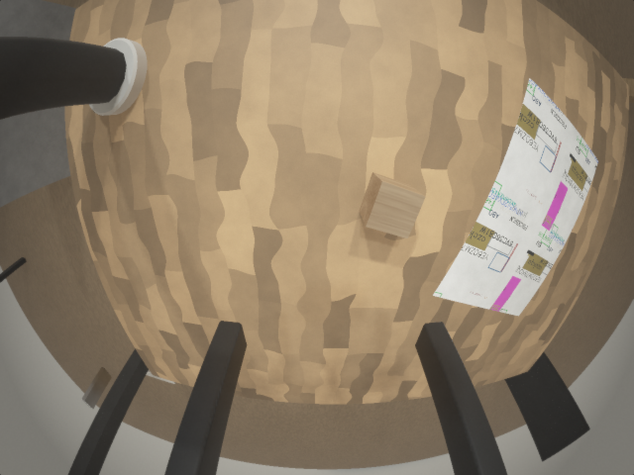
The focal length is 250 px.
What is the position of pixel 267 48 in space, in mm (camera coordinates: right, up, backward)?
(-44, 169, -172)

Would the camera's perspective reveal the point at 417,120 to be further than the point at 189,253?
No

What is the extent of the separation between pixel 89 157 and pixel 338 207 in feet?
1.059

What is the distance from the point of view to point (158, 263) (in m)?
0.272

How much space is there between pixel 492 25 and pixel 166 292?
1.698 ft

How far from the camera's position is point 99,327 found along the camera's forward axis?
132.9cm

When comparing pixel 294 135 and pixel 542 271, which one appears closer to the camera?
pixel 294 135

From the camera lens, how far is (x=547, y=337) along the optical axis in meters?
0.348

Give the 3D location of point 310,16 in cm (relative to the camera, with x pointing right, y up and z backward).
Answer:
(-0.6, 19.8, -15.8)

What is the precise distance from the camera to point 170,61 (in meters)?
0.171

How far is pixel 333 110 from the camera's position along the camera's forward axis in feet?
0.649

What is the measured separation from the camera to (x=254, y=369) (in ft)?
1.169

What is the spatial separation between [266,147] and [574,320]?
273.9cm

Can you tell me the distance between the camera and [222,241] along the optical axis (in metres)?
0.256

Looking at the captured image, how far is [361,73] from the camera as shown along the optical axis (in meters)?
0.182

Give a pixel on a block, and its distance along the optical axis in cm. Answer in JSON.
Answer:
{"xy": [390, 206], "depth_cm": 19.3}

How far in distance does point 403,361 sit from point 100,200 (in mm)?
503

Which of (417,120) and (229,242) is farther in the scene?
(229,242)
